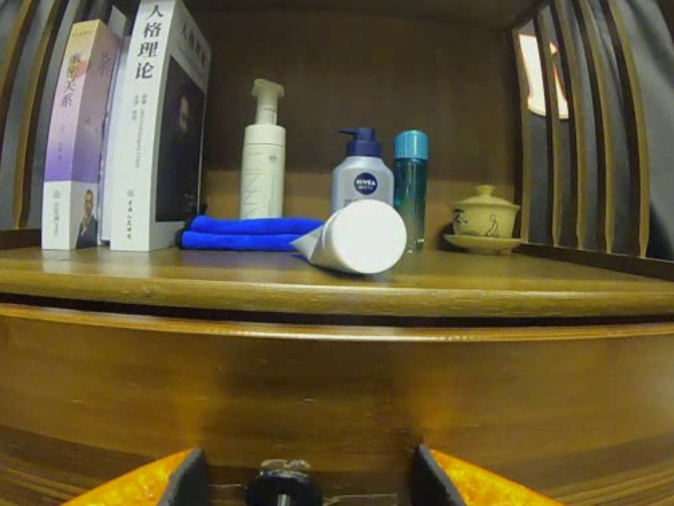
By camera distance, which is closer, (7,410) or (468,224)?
(7,410)

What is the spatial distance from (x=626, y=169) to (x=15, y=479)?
495mm

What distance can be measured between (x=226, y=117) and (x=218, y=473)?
0.482 meters

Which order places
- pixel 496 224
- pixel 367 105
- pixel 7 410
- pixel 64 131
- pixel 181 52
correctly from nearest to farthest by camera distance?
pixel 7 410 < pixel 64 131 < pixel 181 52 < pixel 496 224 < pixel 367 105

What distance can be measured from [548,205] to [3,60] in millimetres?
577

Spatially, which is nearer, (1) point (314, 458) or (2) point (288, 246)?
(1) point (314, 458)

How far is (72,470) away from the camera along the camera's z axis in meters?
0.134

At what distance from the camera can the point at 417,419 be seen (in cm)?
13.8

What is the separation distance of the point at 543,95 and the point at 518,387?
1.487 feet

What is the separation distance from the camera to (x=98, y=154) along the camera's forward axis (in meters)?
0.337

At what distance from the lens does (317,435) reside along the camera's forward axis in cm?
13.7

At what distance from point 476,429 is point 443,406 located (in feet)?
0.059

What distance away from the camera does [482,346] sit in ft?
0.450

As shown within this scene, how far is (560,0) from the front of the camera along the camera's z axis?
380mm

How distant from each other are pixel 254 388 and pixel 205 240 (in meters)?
0.238

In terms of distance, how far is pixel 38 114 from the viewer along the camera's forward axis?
0.321m

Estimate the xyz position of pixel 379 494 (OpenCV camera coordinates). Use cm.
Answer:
(1.7, 10.2, 13.8)

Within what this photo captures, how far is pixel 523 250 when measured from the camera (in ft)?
1.658

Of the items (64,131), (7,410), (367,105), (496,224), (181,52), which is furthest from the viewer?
(367,105)

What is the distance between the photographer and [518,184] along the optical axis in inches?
21.02

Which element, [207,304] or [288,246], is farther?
[288,246]

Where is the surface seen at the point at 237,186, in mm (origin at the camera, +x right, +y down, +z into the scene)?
(-118, -92, 511)

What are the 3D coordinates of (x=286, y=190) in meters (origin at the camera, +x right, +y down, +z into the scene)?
(-0.060, -0.087, 0.523)
